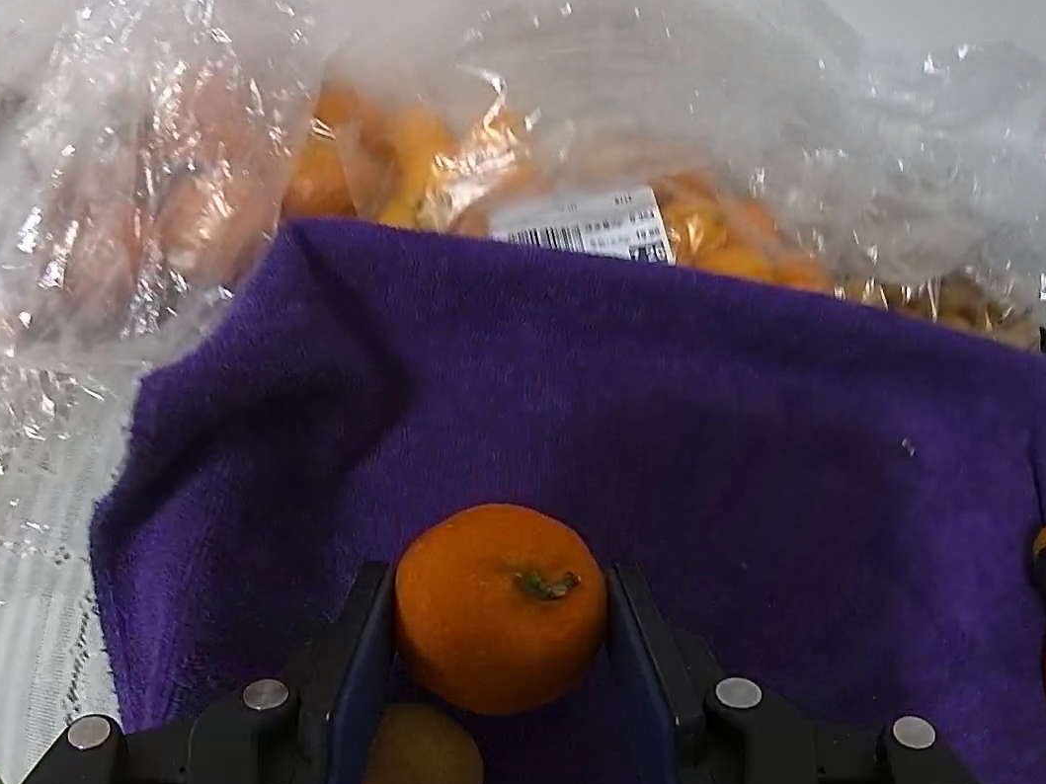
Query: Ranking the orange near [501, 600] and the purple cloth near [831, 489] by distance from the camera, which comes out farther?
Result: the purple cloth
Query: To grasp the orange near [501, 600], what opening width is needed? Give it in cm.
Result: 3.7 cm
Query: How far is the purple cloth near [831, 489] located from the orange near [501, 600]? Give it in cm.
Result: 12.8 cm
